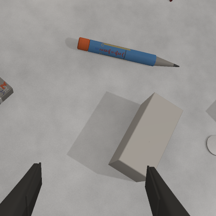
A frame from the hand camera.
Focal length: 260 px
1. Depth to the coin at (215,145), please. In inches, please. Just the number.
12.1
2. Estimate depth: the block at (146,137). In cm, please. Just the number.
24.7
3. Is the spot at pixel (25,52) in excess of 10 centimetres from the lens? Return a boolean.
true
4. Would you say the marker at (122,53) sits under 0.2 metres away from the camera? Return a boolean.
false
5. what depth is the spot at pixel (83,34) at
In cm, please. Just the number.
31.3
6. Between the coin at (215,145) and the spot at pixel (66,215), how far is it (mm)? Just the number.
187
